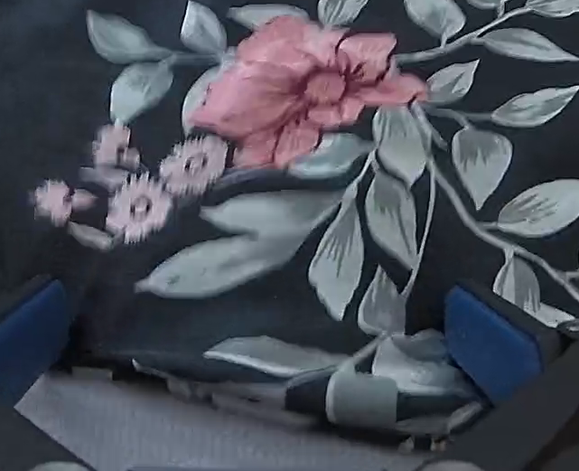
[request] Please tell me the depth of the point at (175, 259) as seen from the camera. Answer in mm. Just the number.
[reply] 178
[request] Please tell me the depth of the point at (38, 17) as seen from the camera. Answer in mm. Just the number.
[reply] 236
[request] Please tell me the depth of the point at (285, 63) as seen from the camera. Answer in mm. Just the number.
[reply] 220
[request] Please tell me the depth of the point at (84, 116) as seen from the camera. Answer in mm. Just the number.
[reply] 208
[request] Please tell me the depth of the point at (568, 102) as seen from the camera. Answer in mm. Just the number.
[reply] 210
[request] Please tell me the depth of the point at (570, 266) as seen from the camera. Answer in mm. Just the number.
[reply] 173
